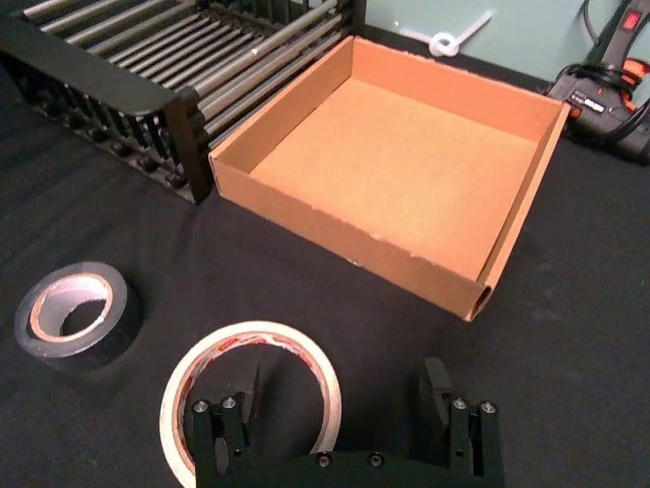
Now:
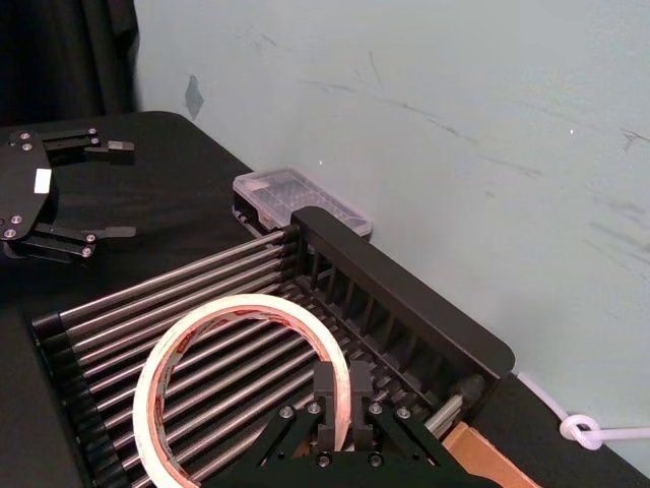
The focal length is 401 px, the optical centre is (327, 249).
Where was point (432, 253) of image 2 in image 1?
out of view
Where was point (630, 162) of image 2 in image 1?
out of view
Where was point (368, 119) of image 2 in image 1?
out of view
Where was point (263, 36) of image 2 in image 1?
out of view
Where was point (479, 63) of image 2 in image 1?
out of view
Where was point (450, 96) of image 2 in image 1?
out of view
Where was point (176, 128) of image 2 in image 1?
out of view
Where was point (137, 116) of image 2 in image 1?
out of view
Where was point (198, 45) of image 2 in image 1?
out of view
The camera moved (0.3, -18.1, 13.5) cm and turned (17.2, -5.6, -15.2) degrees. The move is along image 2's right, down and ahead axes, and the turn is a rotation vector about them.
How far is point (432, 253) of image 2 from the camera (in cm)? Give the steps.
Same point in image 1: out of view, so can't triangulate
Depth ≈ 38.8 cm
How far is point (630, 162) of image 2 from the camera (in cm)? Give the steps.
Same point in image 1: out of view, so can't triangulate
Depth ≈ 24.0 cm
